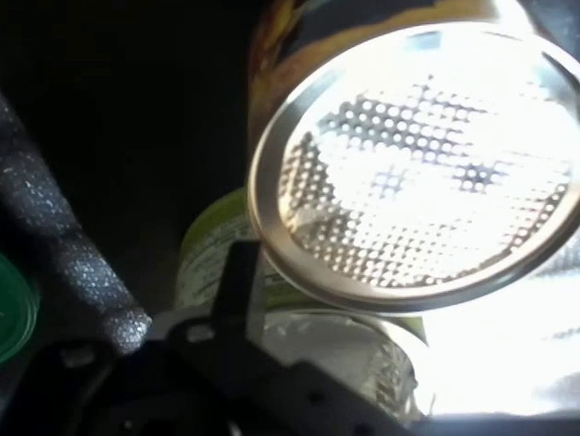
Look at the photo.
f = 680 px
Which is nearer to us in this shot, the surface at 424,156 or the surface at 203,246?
the surface at 424,156
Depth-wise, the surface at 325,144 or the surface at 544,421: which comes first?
the surface at 544,421
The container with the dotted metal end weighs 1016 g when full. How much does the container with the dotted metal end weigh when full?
It weighs 1016 g when full.
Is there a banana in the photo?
No, there isn't.
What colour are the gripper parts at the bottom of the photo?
The gripper parts are black.
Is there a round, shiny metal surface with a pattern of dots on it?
Yes, there is a round, shiny metal surface covered in a dotted pattern.
